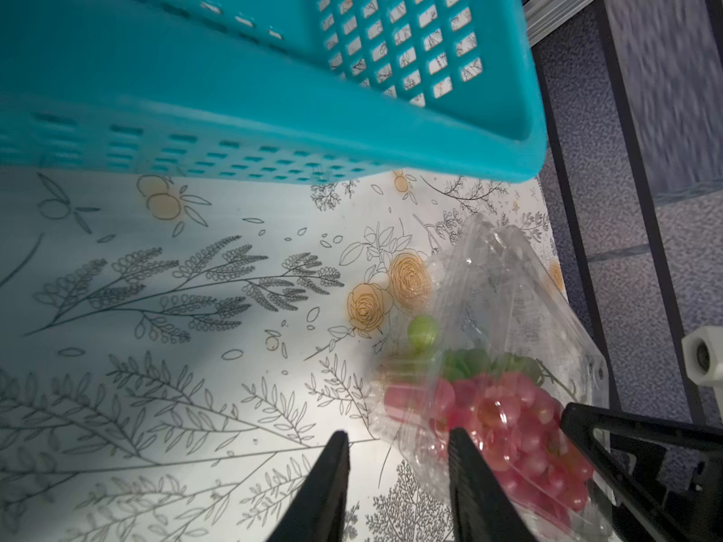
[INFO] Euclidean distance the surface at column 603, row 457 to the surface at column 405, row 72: 211mm.
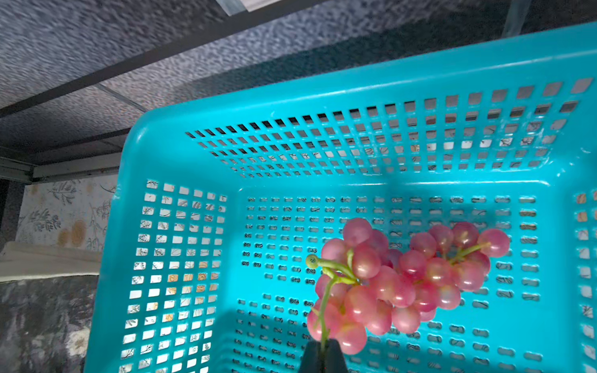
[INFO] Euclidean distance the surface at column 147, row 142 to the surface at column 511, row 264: 289mm.
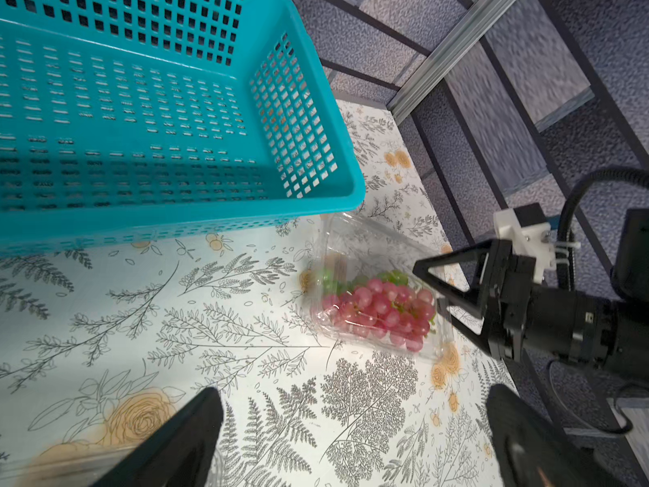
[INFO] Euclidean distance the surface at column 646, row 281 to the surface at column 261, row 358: 295mm.
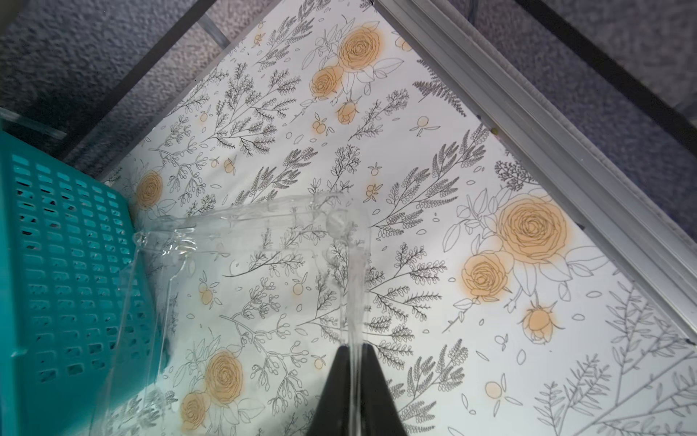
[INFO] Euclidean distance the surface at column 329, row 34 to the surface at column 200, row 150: 170mm.
